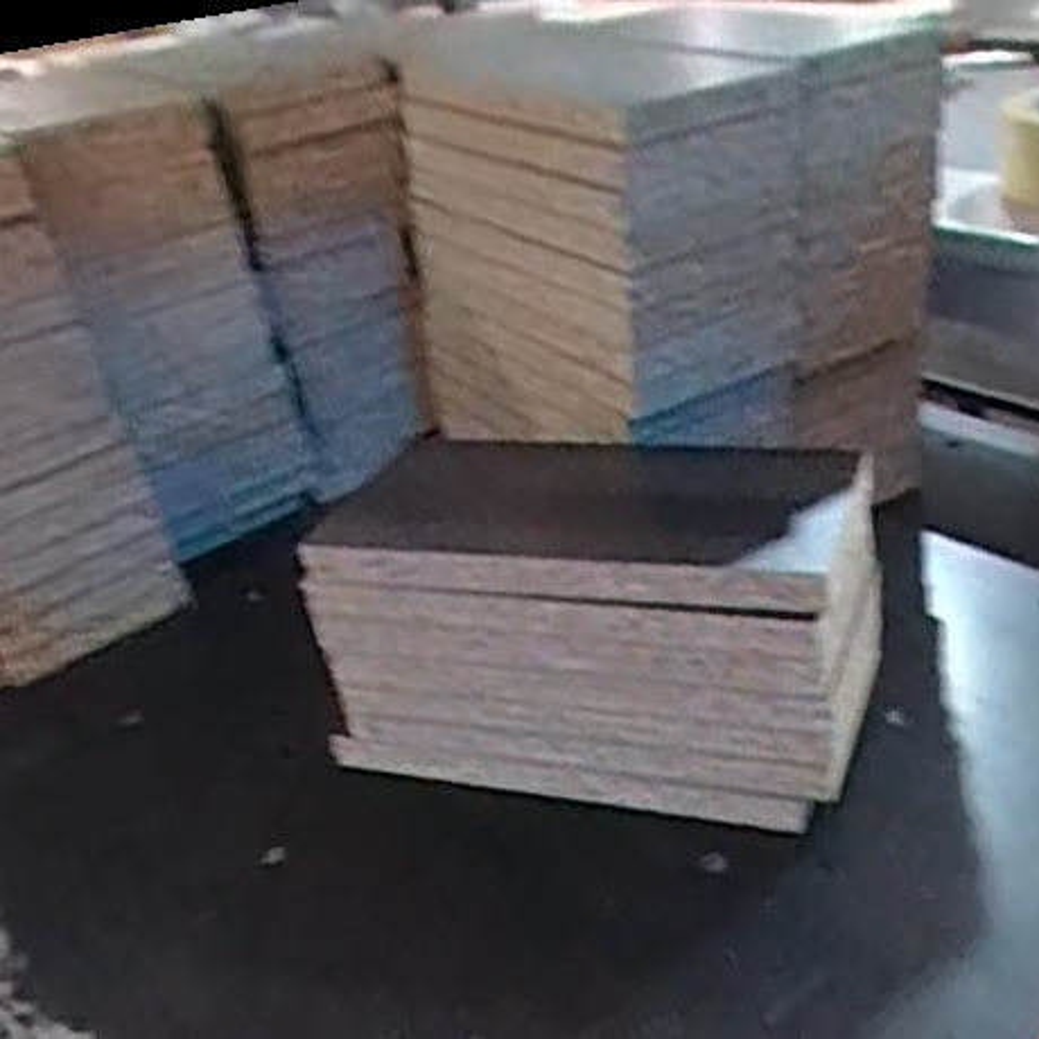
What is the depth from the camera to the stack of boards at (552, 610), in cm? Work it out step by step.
Edges: (307, 617), (880, 639)
Physical span across the line of sight ≈ 22.0 cm
Span in the image = sqrt((880 - 307)^2 + (639 - 617)^2) = 573 px
Focal length ≈ 1280 px
Distance = focal length * physical span / span in the image = 1280 * 22.0 / 573 = 49.1 cm
